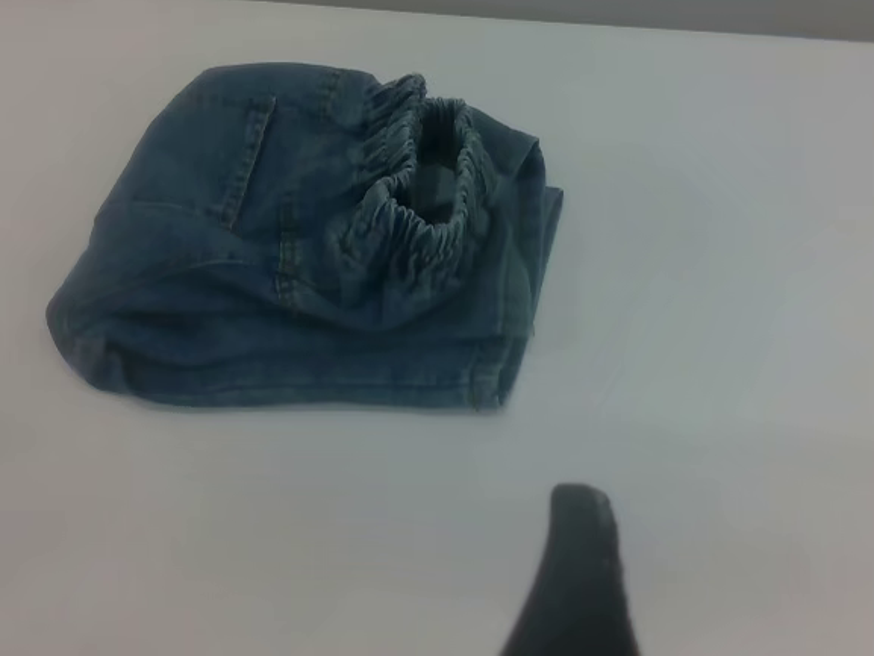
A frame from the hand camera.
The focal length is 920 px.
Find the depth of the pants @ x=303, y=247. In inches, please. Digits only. 20.6
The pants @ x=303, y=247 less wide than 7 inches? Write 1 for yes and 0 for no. 0
